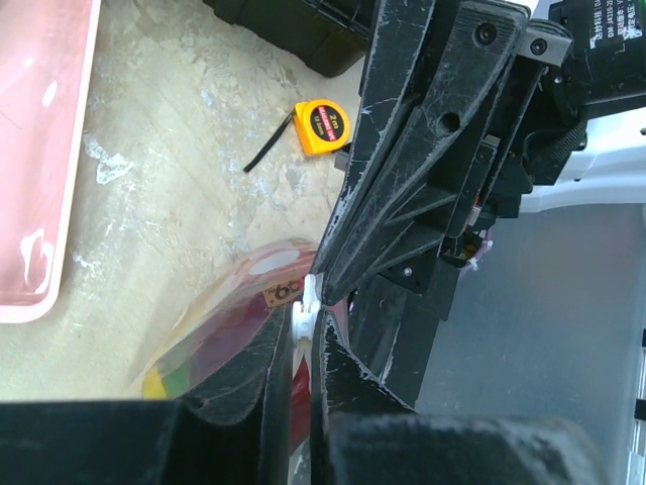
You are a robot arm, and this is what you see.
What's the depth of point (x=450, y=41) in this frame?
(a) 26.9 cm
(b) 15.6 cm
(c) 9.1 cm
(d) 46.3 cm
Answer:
b
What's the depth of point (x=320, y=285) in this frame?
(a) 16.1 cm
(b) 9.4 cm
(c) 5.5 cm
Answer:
a
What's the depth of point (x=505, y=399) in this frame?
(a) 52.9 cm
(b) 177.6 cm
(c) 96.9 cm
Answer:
a
